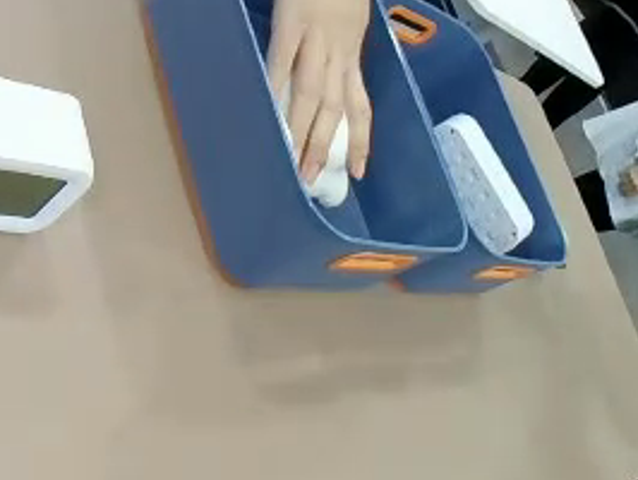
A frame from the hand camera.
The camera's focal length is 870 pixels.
Q: For this image, determine the depth of pixel (584, 368). Give it in millimetres. Reply in plain English.
A: I'd say 966mm.
Q: What's the range from the camera to pixel (632, 406) in millimetres? Reply in plain English.
A: Approximately 1033mm.
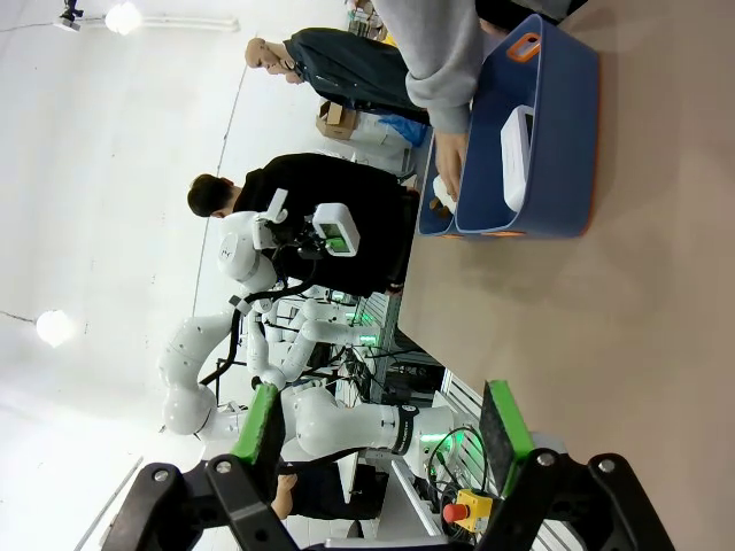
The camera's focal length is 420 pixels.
Q: For this image, determine the depth of pixel (146, 367). Give it in millimetres. Reply in plain English.
A: I'd say 4495mm.
Q: What's the range from the camera to pixel (99, 416) in millimetres? Reply in plain English.
A: Approximately 3818mm.
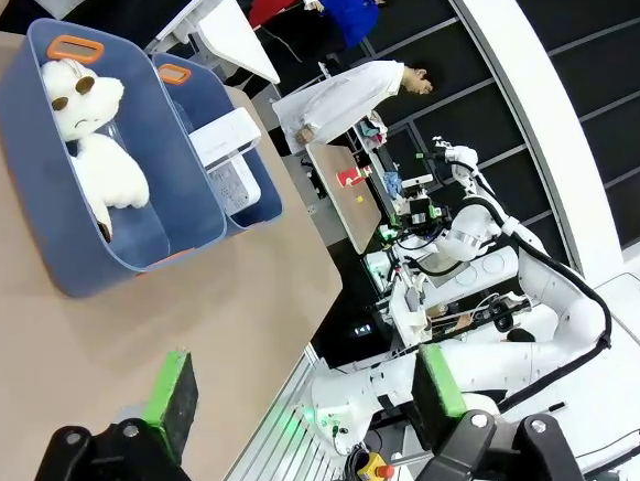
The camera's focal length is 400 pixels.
Q: For this image, determine the depth of pixel (329, 224). Give it in millimetres. Reply in plain English.
A: I'd say 2785mm.
Q: What's the range from the camera to pixel (544, 148) in millimetres? Reply in plain English.
A: Approximately 3806mm.
